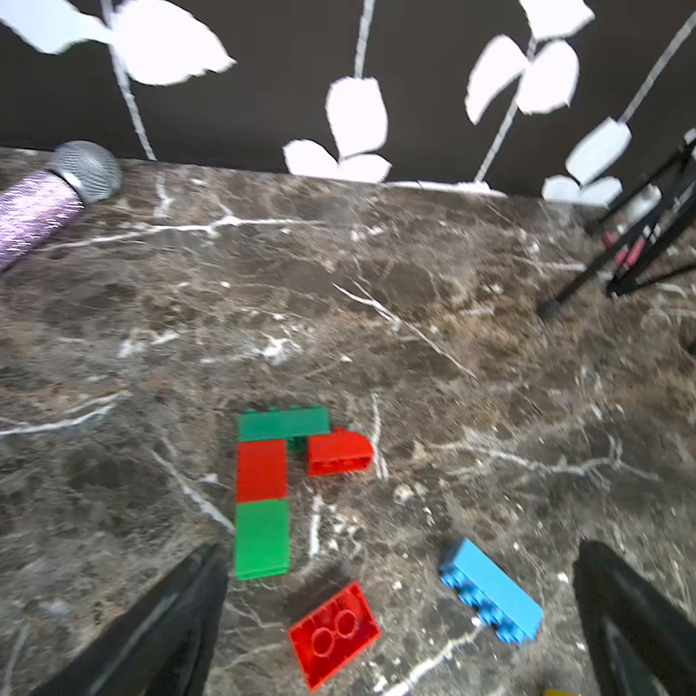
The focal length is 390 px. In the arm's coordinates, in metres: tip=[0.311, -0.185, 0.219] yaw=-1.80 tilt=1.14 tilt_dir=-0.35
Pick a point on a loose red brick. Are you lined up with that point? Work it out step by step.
Loose red brick: at (335, 633)
Spot straight below the gripper: (316, 619)
Gap right in the image ≈ 0.013 m
Gap up in the image ≈ -0.006 m
Image right, in the arm's axes = (cos(yaw), sin(yaw)) = (cos(-1.80), sin(-1.80)) = (-0.227, -0.974)
Image up, in the arm's axes = (-sin(yaw), cos(yaw)) = (0.974, -0.227)
Move = gap right × image right + gap up × image up = 0.013 × (-0.227, -0.974) + (-0.006) × (0.974, -0.227) = (-0.009, -0.011) m
Target = tip + move = (0.311, -0.185) + (-0.009, -0.011) = (0.302, -0.196) m
Length of the move = √((-0.009)² + (-0.011)²) = 0.014 m
Lined up (within 0.02 m)? 0.014 < 0.02, so yes
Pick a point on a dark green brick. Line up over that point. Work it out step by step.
Dark green brick: at (283, 421)
Spot straight below the gripper: (316, 619)
Gap right in the image ≈ -0.038 m
Gap up in the image ≈ 0.111 m
Image right, in the arm's axes = (cos(yaw), sin(yaw)) = (cos(-1.80), sin(-1.80)) = (-0.227, -0.974)
Image up, in the arm's axes = (-sin(yaw), cos(yaw)) = (0.974, -0.227)
Move = gap right × image right + gap up × image up = -0.038 × (-0.227, -0.974) + 0.111 × (0.974, -0.227) = (0.117, 0.012) m
Target = tip + move = (0.311, -0.185) + (0.117, 0.012) = (0.428, -0.173) m
Length of the move = √(0.117² + 0.012²) = 0.118 m
Lined up before moving (within 0.02 m)? 0.118 ≥ 0.02, so no
